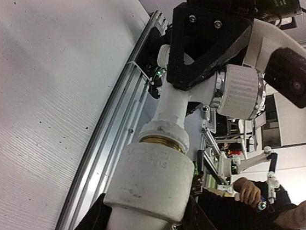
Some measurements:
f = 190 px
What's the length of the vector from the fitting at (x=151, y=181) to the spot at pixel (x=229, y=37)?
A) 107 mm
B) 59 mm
A)
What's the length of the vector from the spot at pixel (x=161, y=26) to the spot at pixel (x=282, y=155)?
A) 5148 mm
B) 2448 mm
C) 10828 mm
A)
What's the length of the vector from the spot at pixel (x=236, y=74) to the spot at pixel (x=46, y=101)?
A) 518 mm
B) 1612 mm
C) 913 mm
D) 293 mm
D)
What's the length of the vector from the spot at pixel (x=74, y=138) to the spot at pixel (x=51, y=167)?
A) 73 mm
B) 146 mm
A)
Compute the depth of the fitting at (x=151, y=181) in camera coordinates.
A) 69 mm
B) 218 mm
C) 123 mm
A)
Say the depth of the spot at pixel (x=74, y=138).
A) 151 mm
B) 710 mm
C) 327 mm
C)
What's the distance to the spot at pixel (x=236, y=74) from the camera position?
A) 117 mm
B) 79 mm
A)
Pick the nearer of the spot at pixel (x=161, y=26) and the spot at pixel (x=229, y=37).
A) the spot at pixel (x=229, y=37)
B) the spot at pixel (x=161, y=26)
A)
